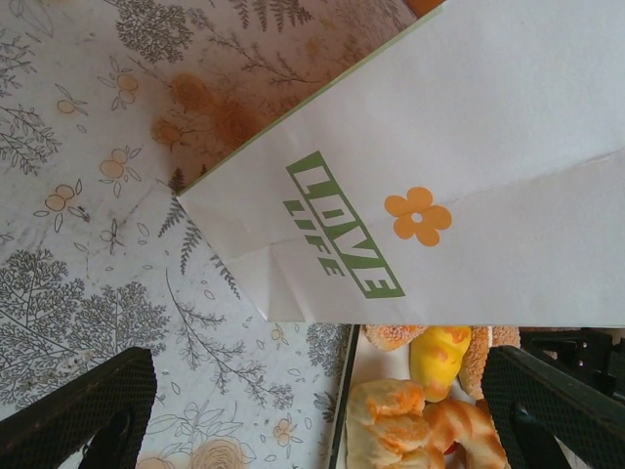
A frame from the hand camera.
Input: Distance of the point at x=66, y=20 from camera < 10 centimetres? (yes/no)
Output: No.
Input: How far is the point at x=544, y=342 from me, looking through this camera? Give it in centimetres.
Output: Close to 42.7 centimetres.
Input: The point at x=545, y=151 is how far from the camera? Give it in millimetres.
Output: Close to 105 millimetres.
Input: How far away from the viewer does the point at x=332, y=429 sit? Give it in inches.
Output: Its depth is about 11.2 inches.
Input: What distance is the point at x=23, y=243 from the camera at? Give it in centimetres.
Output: Somewhere near 19.7 centimetres.
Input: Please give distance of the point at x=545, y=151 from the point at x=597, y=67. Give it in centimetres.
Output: Best guess: 2.4 centimetres.
